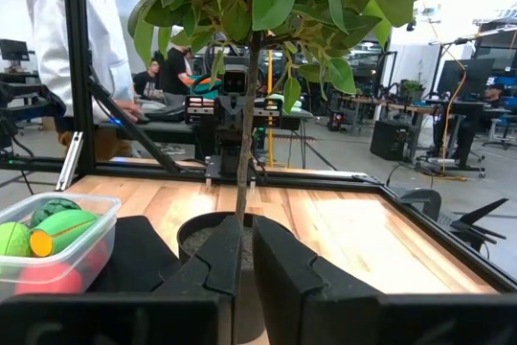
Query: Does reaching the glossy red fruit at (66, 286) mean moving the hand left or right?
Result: left
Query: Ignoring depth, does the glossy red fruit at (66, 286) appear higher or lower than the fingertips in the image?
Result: lower
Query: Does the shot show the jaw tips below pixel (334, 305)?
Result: no
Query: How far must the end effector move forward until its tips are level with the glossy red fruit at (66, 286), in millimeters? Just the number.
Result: 157
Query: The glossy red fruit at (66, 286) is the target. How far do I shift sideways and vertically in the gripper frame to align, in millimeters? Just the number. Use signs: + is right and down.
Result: (-167, 159)
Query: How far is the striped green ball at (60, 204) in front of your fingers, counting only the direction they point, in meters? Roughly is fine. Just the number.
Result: 0.25
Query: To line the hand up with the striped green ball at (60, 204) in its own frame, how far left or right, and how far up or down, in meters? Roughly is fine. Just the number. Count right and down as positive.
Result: (-0.21, 0.11)
